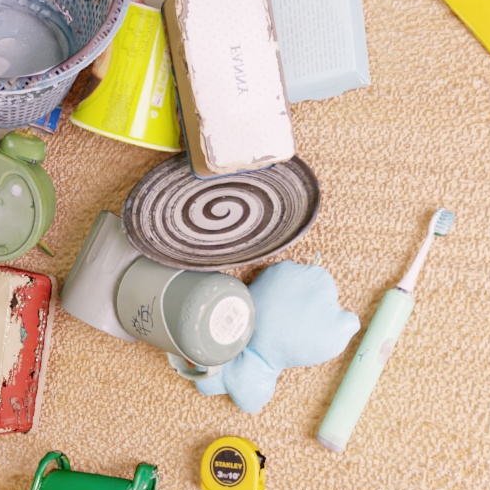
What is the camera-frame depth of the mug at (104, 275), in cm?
89.7
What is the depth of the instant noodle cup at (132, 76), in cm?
87.0
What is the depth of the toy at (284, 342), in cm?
81.5
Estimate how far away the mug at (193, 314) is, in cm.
81.1
